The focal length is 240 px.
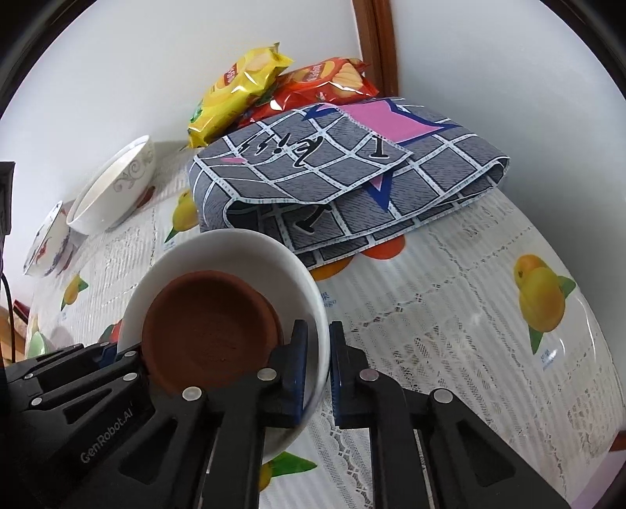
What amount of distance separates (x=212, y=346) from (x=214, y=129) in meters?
0.300

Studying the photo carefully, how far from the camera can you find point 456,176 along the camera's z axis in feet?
0.489

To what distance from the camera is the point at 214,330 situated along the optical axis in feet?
0.388

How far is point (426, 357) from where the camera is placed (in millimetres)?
125

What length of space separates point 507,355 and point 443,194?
120 mm

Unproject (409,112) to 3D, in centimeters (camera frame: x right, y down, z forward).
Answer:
(9.3, -15.9, 19.7)

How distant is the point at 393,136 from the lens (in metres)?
0.188

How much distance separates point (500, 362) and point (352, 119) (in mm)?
235

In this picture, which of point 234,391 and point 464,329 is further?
point 464,329

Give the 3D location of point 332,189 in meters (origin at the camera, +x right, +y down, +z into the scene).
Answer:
(0.010, -0.053, 0.160)

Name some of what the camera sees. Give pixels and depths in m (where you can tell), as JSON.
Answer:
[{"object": "blue-patterned bowl", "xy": [47, 243]}, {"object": "clay bowl", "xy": [207, 329], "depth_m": 0.118}]

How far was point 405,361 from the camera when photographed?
0.127 metres

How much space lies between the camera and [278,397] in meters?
0.069

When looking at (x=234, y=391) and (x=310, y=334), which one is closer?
(x=234, y=391)

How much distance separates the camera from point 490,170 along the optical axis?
15.0 cm

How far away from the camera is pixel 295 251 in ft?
0.498

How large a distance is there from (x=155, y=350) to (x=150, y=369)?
0.011 metres
